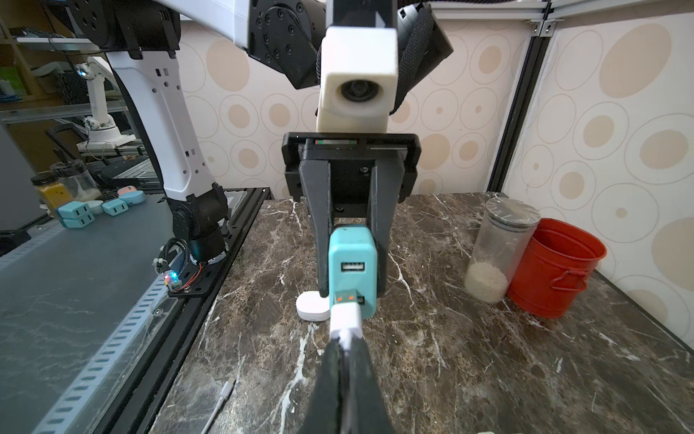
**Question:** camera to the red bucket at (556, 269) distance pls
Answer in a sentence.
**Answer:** The estimated depth of the red bucket at (556, 269) from the camera is 342 mm.

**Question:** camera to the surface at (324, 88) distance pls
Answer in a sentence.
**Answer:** The estimated depth of the surface at (324, 88) from the camera is 105 mm.

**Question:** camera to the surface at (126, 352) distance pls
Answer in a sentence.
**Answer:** The estimated depth of the surface at (126, 352) from the camera is 347 mm.

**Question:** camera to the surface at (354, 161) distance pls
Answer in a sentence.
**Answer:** The estimated depth of the surface at (354, 161) from the camera is 166 mm.

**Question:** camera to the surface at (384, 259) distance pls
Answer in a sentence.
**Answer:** The estimated depth of the surface at (384, 259) from the camera is 149 mm.

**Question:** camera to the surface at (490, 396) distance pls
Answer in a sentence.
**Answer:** The estimated depth of the surface at (490, 396) from the camera is 297 mm.

